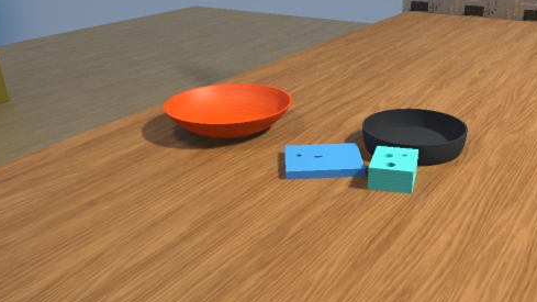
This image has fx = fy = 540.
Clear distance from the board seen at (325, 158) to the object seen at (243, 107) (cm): 5 cm
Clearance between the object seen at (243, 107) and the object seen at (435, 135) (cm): 11 cm
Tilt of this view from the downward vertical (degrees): 67°
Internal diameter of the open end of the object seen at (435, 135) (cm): 13 cm
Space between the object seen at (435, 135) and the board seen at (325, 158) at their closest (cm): 1 cm
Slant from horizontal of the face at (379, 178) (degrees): 90°
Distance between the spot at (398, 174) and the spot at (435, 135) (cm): 17 cm
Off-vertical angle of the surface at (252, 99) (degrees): 47°
